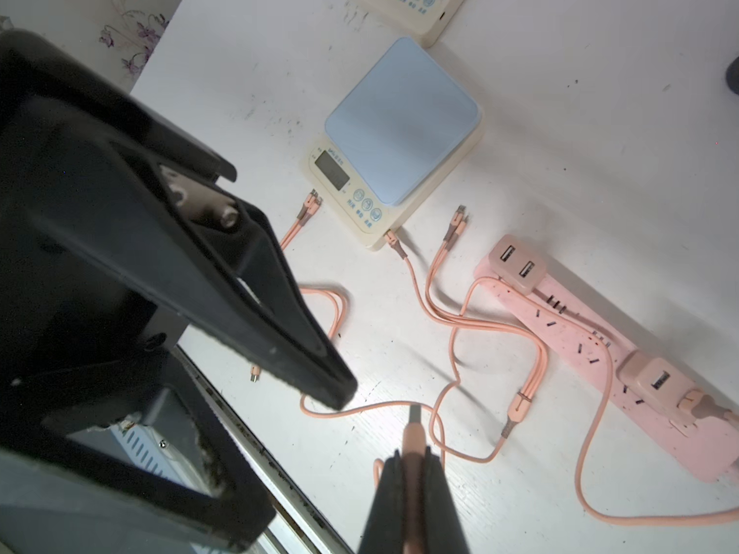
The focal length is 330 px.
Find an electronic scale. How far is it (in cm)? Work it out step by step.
Location: (396, 148)
Edge pixels: (342, 100), (436, 186)
Size in the image = sqrt((436 - 342)**2 + (186 - 100)**2) = 127 px
Real size ~ 13.3 cm
Depth = focal length * real size / size in the image = 330 * 13.3 / 127 = 34.6 cm
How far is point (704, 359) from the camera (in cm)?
26.9
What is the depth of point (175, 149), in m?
0.106
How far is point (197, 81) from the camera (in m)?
0.457
